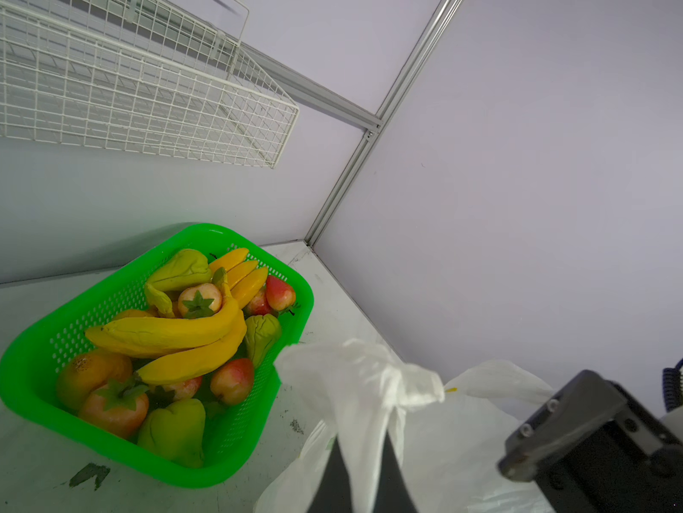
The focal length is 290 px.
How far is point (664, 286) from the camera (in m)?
0.541
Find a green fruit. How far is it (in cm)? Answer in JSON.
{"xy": [171, 431], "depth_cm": 33.2}
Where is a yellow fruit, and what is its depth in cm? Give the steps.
Location: (188, 364)
Endpoints: (150, 384), (245, 329)
Span in pixels = √((245 − 150)² + (384 − 329)²) = 110 px
Real span ≈ 14.5 cm
Depth = focal length × real span ÷ span in pixels = 290 × 14.5 ÷ 110 = 38.2 cm
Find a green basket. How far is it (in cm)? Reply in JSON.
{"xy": [46, 346], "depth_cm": 30.8}
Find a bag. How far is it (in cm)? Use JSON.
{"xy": [373, 396], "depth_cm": 8.5}
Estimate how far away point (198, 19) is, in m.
0.353
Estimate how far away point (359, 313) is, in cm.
81.1
